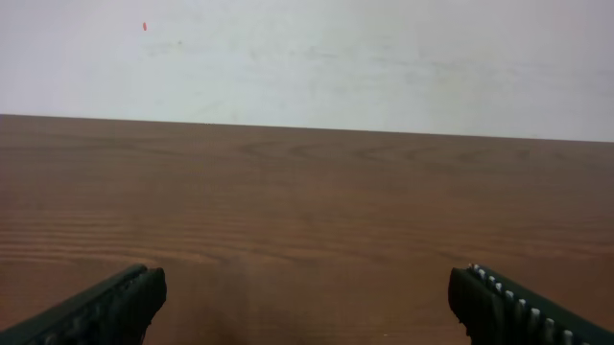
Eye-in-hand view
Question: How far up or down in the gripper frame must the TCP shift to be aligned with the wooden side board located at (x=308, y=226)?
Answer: 6.0 inches down

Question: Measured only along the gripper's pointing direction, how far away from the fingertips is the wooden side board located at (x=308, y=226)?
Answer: About 9.5 inches

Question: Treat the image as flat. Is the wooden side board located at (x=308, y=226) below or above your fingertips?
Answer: Above

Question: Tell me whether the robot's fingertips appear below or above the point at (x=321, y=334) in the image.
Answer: Above

